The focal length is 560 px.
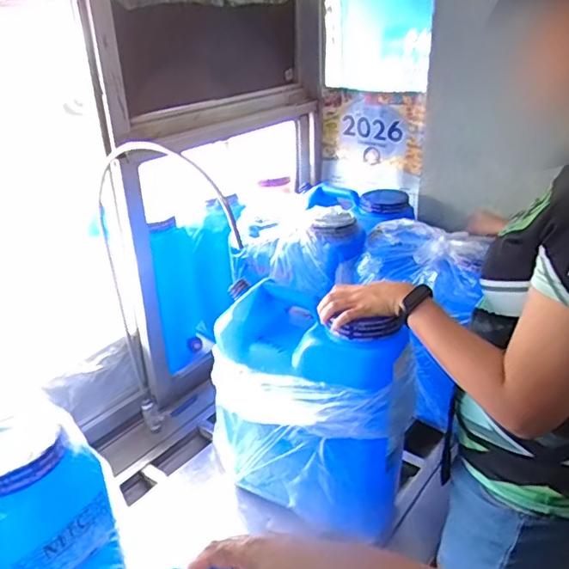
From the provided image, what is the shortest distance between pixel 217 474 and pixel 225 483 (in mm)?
26

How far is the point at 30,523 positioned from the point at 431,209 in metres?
1.24

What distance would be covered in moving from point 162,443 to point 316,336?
58.6cm

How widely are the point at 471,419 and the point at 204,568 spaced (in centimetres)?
52.0

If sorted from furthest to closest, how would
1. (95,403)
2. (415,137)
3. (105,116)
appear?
(415,137)
(95,403)
(105,116)

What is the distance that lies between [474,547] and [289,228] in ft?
2.50

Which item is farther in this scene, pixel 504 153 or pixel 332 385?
pixel 504 153

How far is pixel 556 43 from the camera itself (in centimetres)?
78.5

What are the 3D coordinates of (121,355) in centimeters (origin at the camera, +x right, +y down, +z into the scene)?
(-38.5, 16.8, 133.2)

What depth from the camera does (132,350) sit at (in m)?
1.32

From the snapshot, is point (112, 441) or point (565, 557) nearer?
point (565, 557)

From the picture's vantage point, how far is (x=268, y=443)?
1018mm

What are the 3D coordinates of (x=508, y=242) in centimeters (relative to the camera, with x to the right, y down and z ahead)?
(30.3, -5.6, 76.1)

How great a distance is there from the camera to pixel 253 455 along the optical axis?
106.8 centimetres

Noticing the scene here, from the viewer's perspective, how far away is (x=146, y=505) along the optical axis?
1.22 m

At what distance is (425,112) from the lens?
57.07 inches

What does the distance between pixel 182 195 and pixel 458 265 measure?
76.2cm

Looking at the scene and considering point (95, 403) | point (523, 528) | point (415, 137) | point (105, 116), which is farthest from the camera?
point (415, 137)

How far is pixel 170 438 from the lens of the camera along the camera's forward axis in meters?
1.33

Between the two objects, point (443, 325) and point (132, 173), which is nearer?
point (443, 325)

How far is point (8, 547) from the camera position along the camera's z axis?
2.015ft

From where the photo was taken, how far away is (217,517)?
1226 mm

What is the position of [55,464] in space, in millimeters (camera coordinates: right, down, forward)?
(-261, 205, 642)
